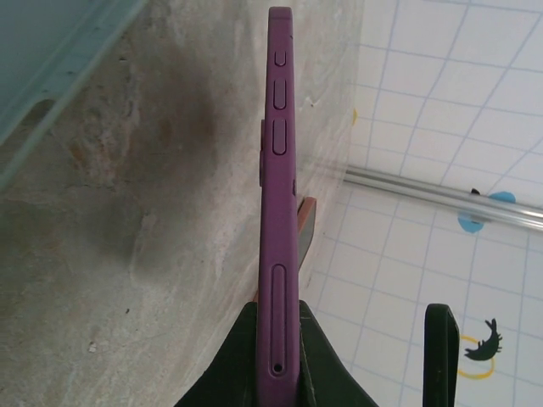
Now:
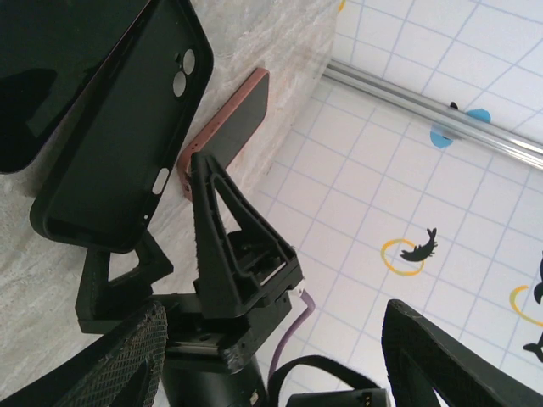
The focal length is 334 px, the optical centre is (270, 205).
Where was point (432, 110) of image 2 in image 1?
[455, 199]
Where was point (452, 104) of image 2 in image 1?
[473, 190]
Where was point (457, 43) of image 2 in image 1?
[469, 140]
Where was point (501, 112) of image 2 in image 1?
[525, 192]
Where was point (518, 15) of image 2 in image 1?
[522, 113]
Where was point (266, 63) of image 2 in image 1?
[310, 190]
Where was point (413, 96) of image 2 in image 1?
[433, 188]
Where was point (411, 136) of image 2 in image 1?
[440, 225]
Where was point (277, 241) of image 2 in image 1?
moved
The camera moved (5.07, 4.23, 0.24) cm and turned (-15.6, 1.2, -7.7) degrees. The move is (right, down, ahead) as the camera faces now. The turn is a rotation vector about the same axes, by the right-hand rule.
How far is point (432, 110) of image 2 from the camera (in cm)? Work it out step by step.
In image 1: (455, 199)
Lens distortion: small
Without the rotation = (455, 199) rotated by (15.6, -1.2, 7.7) degrees = (457, 132)
Shift in x = 457 − 432 = 25 px
Pixels from centre = 457 − 270 = 187 px
Depth = (focal length × move right − pixels from centre × move ahead) / shift = (334 × 5.07 − 187 × 0.24) / 25 = (1693.38 − 44.88) / 25 = 1648.5 / 25 = 65.9 cm
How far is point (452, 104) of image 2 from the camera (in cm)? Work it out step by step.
In image 1: (473, 190)
Lens distortion: small
Without the rotation = (473, 190) rotated by (15.6, -1.2, 7.7) degrees = (478, 125)
Shift in x = 478 − 452 = 26 px
Pixels from centre = 478 − 270 = 208 px
Depth = (focal length × move right − pixels from centre × move ahead) / shift = (334 × 5.07 − 208 × 0.24) / 26 = (1693.38 − 49.92) / 26 = 1643.46 / 26 = 63.2 cm
